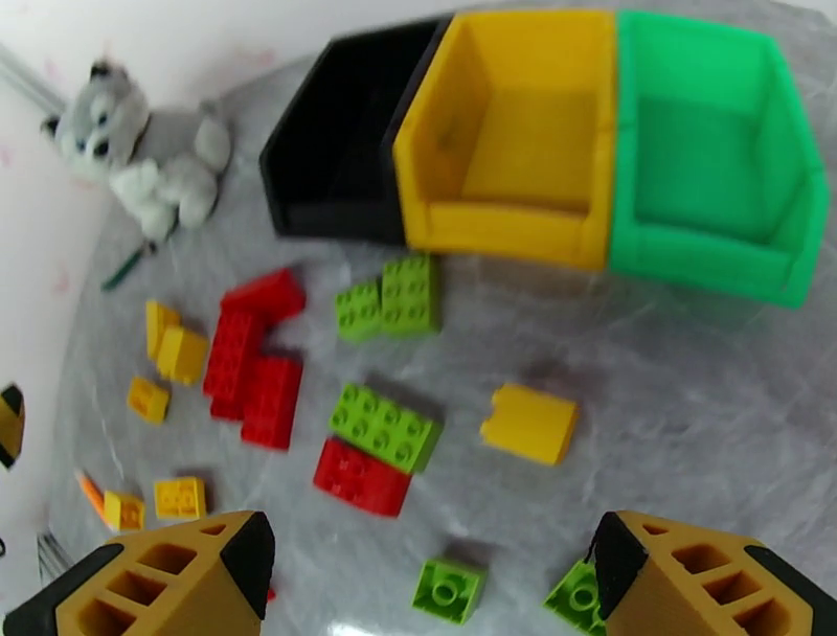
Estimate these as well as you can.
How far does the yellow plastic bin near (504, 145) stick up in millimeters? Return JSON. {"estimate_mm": 79}
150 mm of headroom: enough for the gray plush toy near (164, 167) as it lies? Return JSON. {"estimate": false}
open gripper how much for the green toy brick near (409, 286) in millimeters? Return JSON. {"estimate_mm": 34}
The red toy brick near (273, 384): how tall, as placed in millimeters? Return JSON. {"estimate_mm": 21}
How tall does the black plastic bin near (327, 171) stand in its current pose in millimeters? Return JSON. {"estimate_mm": 74}
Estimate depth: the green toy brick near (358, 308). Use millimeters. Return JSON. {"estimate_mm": 283}
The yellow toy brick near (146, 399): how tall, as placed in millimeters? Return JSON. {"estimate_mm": 22}
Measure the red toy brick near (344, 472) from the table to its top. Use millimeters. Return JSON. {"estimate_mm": 24}
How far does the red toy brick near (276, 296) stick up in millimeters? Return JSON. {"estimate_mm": 36}
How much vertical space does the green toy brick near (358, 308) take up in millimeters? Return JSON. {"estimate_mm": 22}
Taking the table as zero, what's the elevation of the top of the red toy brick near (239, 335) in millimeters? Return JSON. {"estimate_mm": 43}
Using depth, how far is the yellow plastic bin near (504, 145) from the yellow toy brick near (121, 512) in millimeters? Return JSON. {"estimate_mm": 468}
